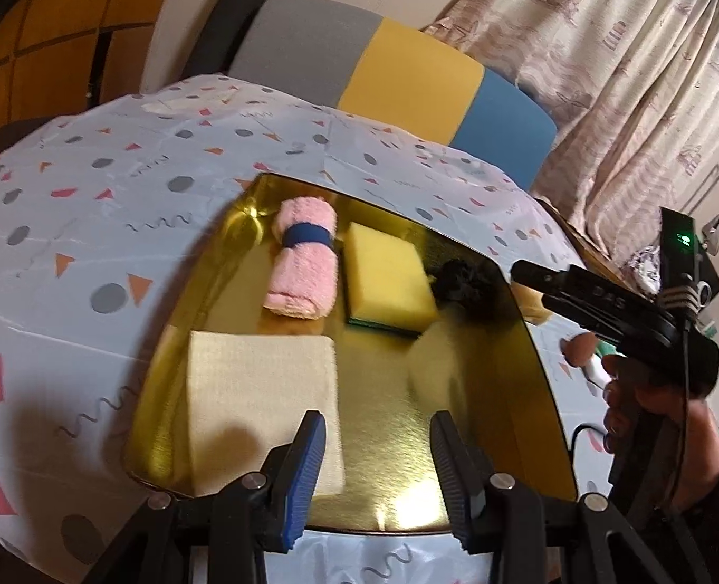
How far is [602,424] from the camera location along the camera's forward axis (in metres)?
0.333

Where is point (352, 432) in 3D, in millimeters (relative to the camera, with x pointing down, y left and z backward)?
(90, 5, -195)

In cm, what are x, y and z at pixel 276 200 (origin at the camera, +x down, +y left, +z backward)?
(-9.1, 8.2, -30.6)

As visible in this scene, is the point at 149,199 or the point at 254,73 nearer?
the point at 149,199

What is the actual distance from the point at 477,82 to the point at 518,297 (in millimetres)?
878

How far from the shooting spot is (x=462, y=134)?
3.176 feet

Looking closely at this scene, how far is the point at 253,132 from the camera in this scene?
47.8 cm

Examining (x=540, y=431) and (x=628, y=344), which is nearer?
(x=628, y=344)

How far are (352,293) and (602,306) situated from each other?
17.6 cm

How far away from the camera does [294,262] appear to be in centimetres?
22.8

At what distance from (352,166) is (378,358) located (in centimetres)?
38.2

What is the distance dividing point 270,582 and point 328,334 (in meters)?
0.177

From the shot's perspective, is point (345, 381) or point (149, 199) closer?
point (345, 381)

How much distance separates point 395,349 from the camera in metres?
0.262

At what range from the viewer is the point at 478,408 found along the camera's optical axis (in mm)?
253

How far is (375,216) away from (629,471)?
0.313m

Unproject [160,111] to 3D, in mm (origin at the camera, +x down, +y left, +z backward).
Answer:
(-348, 369, -452)

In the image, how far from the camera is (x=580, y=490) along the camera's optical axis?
0.232 meters

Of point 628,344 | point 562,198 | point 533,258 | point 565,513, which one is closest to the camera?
point 565,513

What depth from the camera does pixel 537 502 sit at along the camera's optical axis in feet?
0.189

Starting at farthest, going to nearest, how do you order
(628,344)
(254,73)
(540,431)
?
(254,73) → (540,431) → (628,344)

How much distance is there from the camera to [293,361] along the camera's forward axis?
7.75 inches
